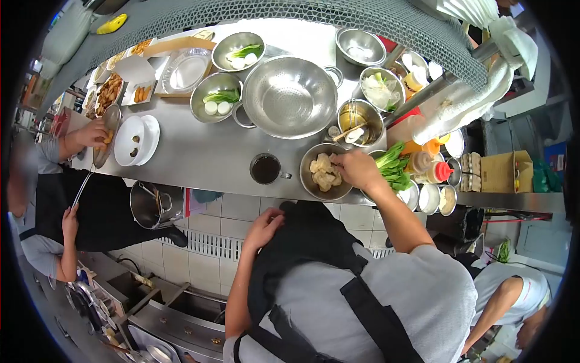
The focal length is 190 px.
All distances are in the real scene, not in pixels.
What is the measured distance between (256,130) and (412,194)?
0.592 m

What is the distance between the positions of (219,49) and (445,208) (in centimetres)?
105.8

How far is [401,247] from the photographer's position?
345 mm

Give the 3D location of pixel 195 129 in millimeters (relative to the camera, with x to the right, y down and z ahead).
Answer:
(-330, -165, 544)

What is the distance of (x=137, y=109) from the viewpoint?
53.4 cm

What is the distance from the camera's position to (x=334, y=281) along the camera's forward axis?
0.683ft

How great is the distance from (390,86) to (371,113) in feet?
0.391

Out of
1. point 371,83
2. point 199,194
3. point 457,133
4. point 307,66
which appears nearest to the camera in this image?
point 307,66

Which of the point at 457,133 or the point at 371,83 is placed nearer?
the point at 371,83

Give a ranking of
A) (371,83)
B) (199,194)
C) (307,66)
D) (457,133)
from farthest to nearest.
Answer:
(199,194), (457,133), (371,83), (307,66)

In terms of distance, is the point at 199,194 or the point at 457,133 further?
the point at 199,194

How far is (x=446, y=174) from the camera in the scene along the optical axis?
41.8cm

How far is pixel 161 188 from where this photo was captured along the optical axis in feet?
3.076

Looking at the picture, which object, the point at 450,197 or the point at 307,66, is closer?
the point at 307,66

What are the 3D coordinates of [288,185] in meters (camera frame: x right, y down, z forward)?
(-0.016, 0.019, 0.552)

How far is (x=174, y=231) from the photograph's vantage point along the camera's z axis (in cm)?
133.8

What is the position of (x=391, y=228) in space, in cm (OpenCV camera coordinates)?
(21.2, 10.6, 35.7)

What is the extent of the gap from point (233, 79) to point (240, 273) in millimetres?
539

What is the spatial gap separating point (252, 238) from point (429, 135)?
531mm

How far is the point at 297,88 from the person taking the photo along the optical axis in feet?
1.661

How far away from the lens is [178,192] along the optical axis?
990mm

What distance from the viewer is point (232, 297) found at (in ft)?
1.199

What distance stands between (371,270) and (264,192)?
41.6cm
